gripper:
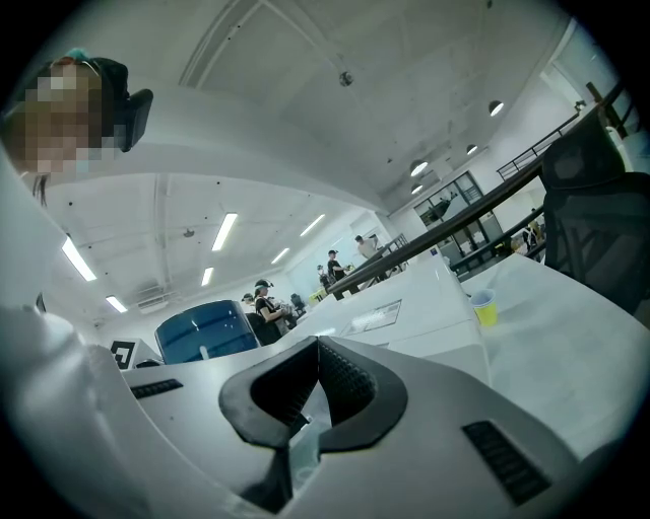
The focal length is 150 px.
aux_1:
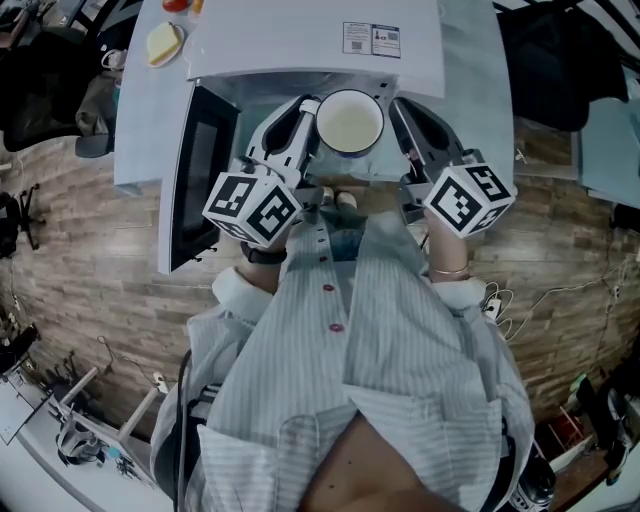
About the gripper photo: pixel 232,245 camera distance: 3.99m
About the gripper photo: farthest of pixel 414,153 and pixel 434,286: pixel 414,153
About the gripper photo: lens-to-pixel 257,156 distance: 1.01m
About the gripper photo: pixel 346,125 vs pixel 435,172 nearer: pixel 346,125
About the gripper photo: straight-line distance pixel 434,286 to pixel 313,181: 1.76m
